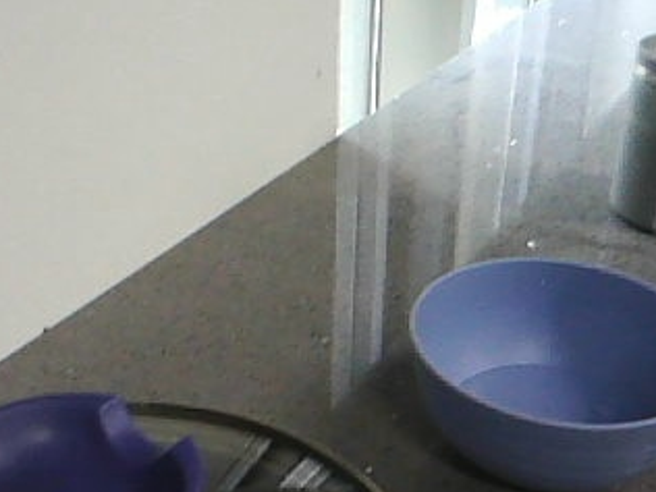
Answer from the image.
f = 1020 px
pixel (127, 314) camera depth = 61 cm
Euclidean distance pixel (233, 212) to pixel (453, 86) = 33 cm
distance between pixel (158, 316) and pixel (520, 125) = 41 cm
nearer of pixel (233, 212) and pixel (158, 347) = pixel (158, 347)
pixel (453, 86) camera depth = 97 cm
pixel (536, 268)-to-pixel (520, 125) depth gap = 33 cm
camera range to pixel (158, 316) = 61 cm
